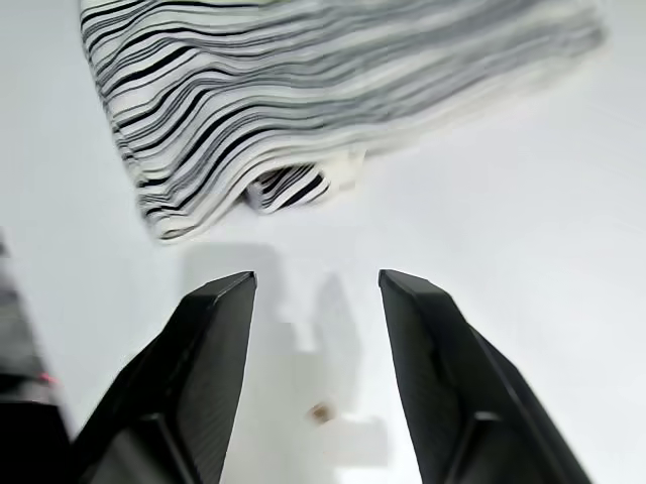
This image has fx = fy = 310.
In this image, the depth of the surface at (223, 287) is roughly 83 mm.
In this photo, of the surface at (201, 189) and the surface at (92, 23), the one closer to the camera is the surface at (201, 189).
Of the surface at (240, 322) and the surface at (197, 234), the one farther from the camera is the surface at (197, 234).
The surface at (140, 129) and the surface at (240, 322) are 144 mm apart.
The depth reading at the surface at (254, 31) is 192 mm.
